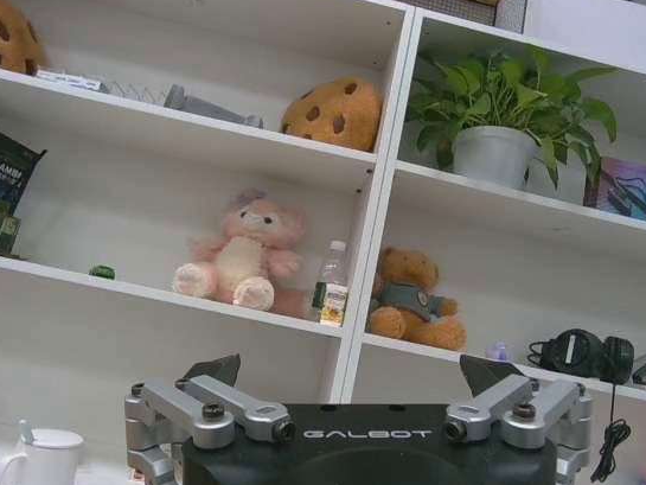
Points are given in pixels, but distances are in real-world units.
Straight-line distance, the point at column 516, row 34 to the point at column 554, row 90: 16 cm.
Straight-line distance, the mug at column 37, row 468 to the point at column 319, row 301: 54 cm.
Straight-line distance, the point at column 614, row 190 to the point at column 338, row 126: 64 cm.
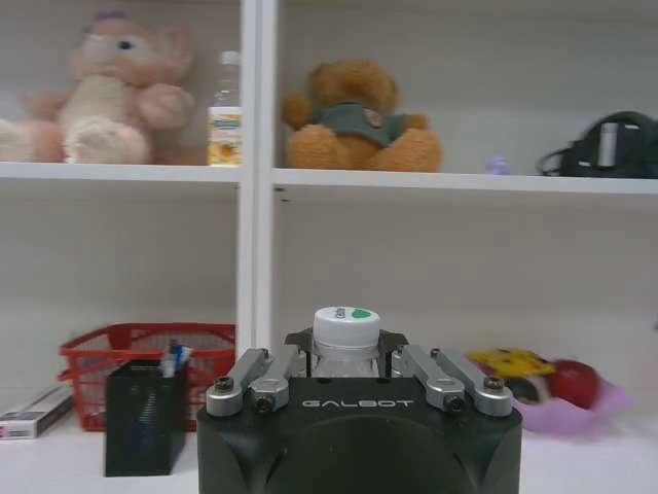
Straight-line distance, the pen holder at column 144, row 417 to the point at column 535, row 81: 79 cm.
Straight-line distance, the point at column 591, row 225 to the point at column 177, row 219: 73 cm.
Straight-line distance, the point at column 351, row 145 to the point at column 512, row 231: 35 cm.
